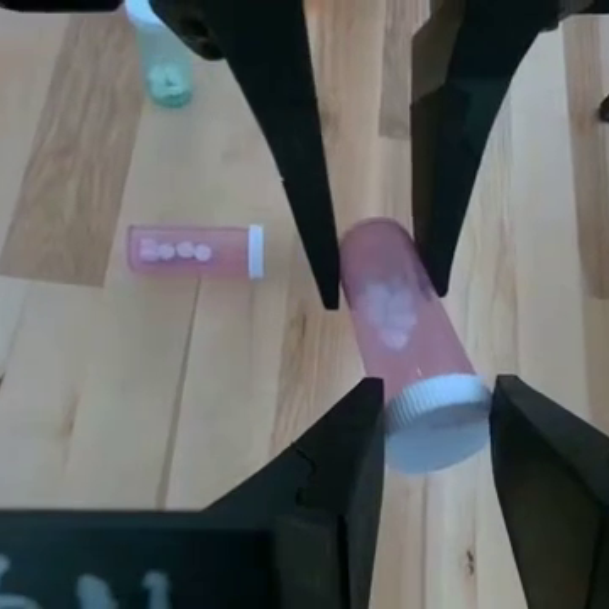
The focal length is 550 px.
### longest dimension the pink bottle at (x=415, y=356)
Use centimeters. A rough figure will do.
Around 6 cm, longest side.

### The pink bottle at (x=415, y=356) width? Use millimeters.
About 21 mm across.

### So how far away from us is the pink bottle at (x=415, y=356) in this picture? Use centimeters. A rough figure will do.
About 11 cm.

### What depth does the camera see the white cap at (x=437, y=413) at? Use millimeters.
Looks like 104 mm.

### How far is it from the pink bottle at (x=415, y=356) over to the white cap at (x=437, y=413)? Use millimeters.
That's roughly 15 mm.

